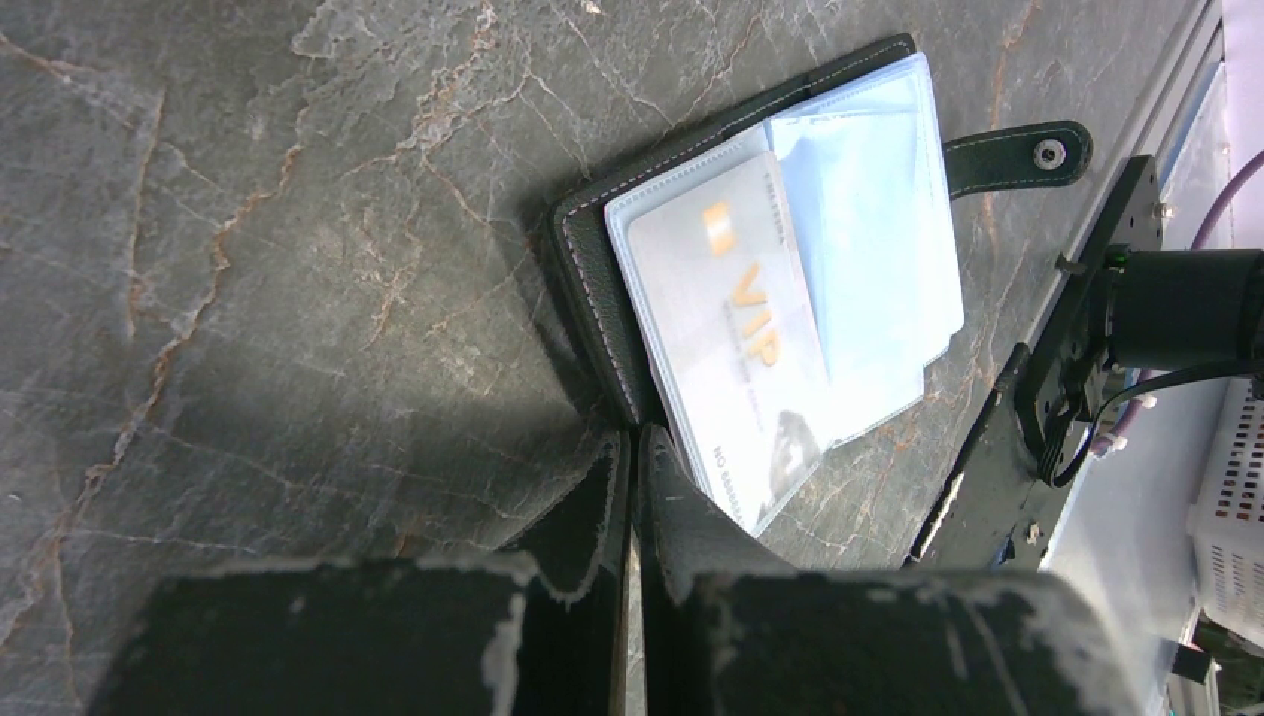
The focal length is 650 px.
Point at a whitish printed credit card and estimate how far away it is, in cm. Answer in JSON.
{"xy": [731, 327], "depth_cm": 15.8}
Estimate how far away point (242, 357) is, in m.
0.10
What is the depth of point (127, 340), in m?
0.09
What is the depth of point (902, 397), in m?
0.21
